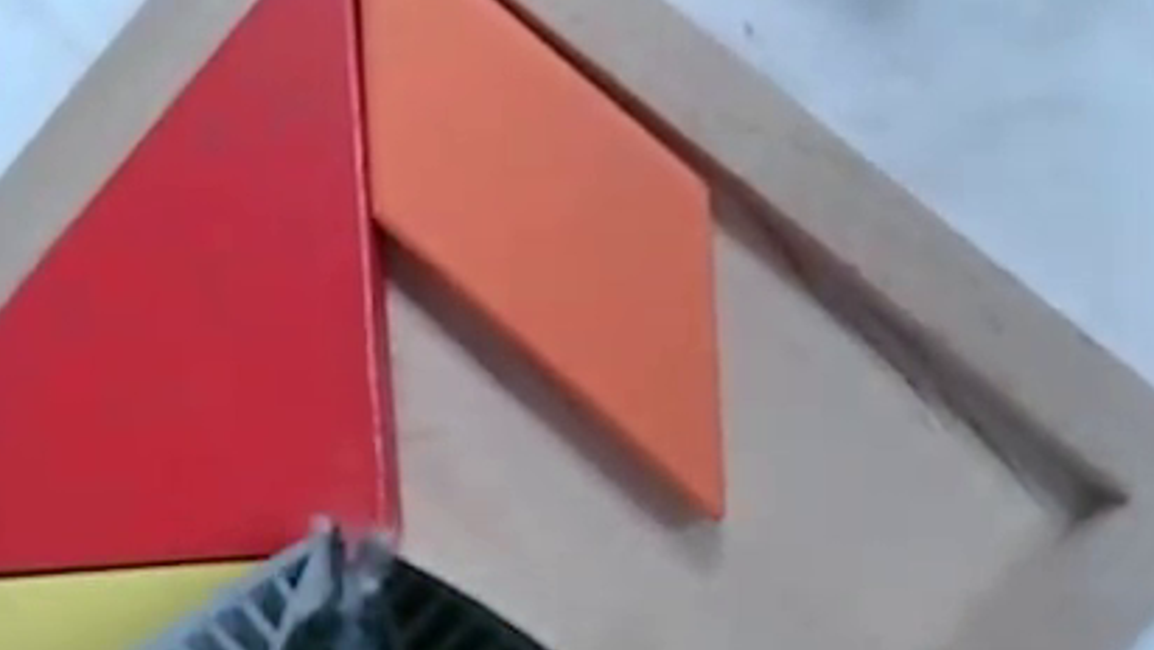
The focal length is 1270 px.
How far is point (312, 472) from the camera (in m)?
0.125
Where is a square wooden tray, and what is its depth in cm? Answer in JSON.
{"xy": [1093, 494], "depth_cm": 12.3}
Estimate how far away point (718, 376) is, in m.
0.126
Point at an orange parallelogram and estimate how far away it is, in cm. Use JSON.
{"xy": [547, 197], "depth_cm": 12.2}
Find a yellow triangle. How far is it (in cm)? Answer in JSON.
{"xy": [32, 648], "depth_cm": 12.8}
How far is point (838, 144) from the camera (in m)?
0.122
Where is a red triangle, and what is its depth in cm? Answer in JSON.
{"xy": [172, 357], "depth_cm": 12.7}
